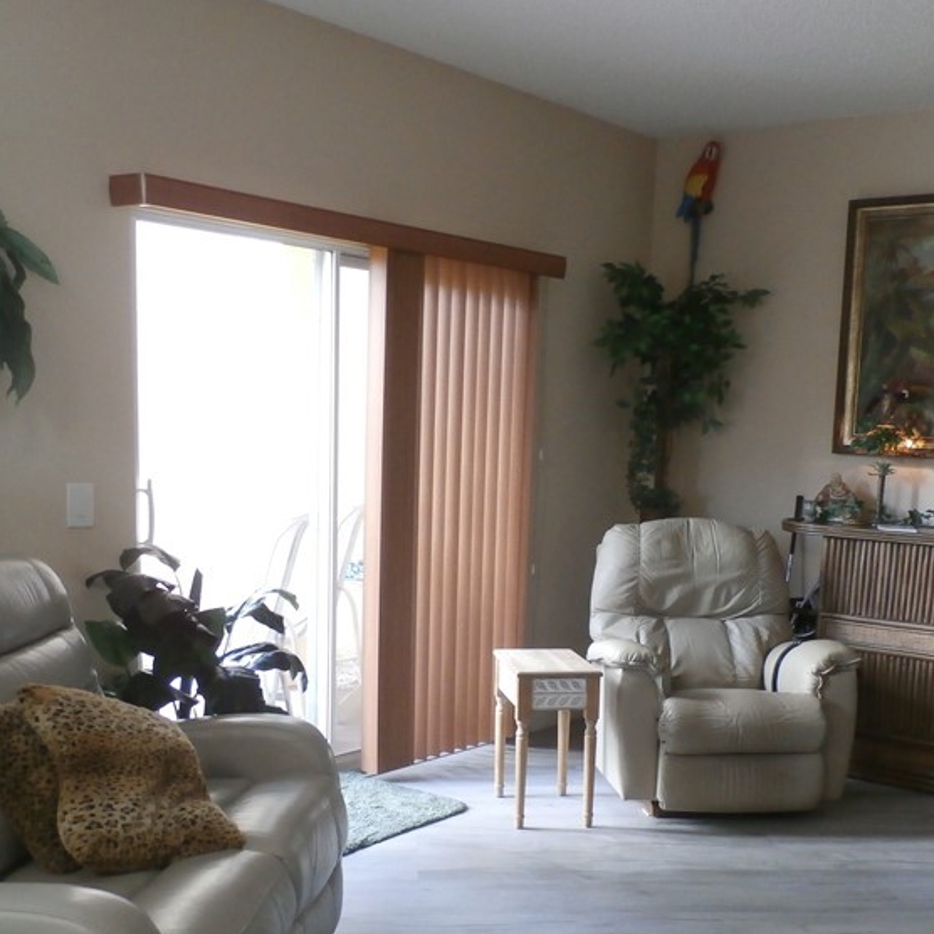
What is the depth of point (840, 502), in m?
4.997
